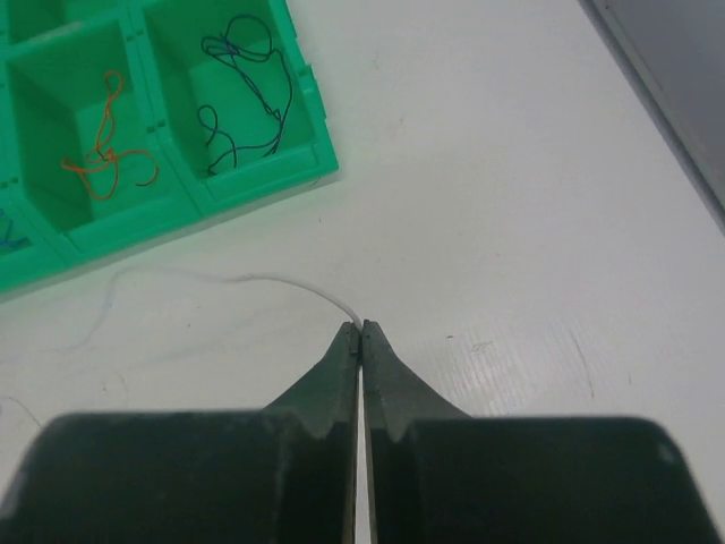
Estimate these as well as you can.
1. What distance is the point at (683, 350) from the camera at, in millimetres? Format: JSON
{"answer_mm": 312}
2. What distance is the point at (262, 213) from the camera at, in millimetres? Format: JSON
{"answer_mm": 387}
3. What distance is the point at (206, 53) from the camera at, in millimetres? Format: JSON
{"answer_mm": 415}
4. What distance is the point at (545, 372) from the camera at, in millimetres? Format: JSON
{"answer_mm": 321}
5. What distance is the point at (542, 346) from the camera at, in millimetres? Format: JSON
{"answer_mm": 326}
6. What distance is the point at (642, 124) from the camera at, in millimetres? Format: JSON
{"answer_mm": 364}
